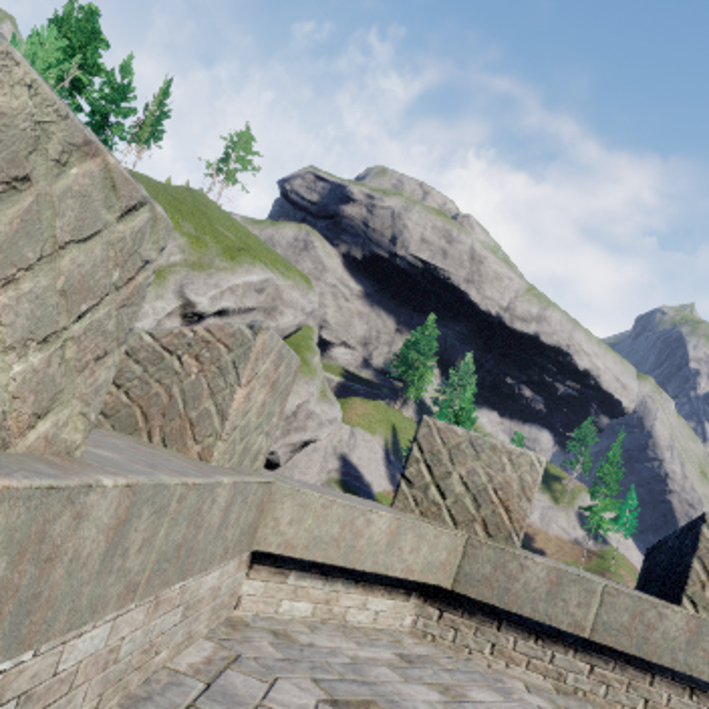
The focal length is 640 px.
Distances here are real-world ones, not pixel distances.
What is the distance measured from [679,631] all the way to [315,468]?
55.7 meters

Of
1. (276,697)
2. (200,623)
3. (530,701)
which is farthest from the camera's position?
(530,701)

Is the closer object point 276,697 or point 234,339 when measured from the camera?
point 276,697

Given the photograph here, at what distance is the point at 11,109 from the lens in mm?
1652

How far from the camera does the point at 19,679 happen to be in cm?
199

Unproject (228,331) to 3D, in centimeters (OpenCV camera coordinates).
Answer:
(-81, -13, 427)

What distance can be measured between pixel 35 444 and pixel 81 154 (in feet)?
3.06

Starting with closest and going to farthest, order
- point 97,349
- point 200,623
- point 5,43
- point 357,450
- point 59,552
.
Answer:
point 5,43, point 59,552, point 97,349, point 200,623, point 357,450

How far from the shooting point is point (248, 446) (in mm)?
4745

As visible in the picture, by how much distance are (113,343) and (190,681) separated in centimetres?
196

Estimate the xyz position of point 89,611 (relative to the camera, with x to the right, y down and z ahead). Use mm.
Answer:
(-924, 909, 2280)

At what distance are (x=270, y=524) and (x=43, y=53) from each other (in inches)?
191

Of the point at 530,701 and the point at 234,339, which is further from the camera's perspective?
the point at 530,701

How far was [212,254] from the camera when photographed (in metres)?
42.4

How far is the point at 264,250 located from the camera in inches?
2022

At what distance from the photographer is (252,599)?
4874 mm

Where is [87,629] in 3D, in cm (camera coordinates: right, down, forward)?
(-96, 101, 236)

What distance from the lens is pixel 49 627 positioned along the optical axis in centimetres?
203

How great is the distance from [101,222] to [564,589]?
5296mm

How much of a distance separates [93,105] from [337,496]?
49.2m

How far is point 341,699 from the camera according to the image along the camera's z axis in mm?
3808

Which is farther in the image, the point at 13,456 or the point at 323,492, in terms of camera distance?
the point at 323,492

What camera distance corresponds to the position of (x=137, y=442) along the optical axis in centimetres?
392
